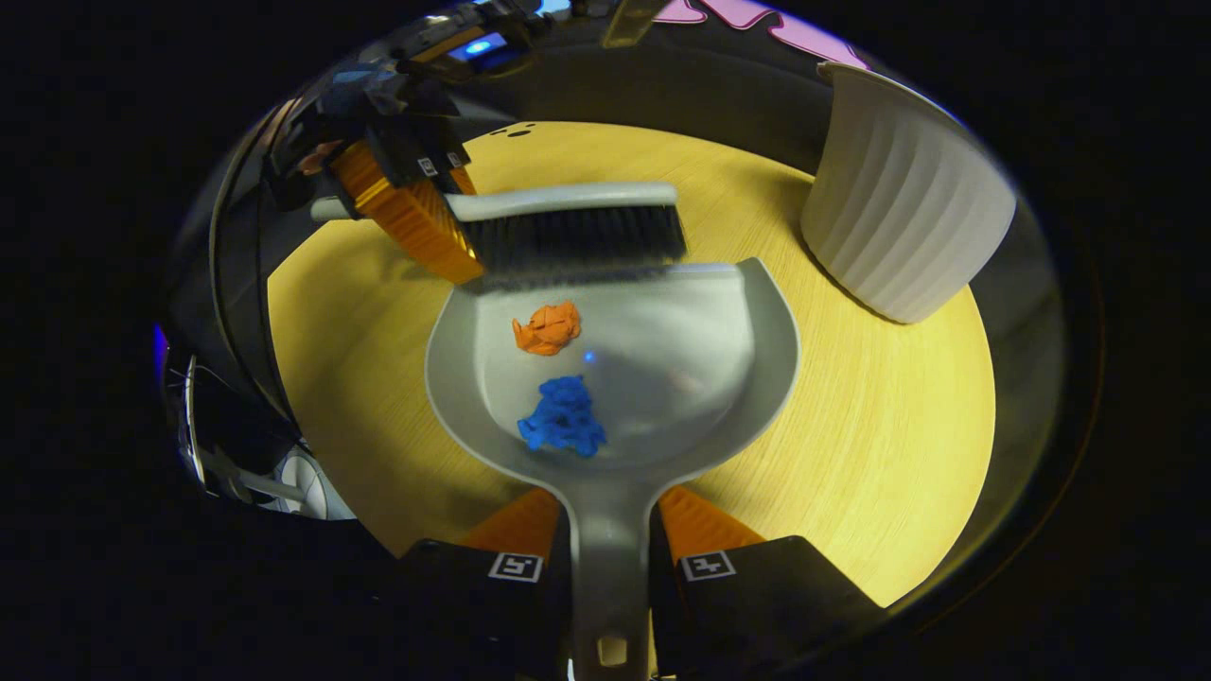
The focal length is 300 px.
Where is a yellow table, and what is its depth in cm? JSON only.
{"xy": [851, 454], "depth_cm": 12.4}
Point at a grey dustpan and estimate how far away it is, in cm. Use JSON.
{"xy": [663, 378], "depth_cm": 15.7}
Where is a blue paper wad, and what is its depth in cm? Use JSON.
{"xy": [565, 427], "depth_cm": 14.5}
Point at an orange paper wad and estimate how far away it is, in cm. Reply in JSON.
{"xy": [547, 328], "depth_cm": 16.7}
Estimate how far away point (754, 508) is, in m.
0.118
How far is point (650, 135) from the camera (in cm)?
38.2
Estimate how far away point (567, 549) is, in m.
0.078
